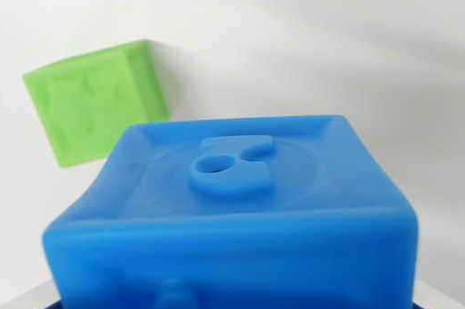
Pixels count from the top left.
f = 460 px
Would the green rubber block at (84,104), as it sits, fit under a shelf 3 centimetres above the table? No
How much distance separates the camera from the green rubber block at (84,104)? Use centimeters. 25 centimetres
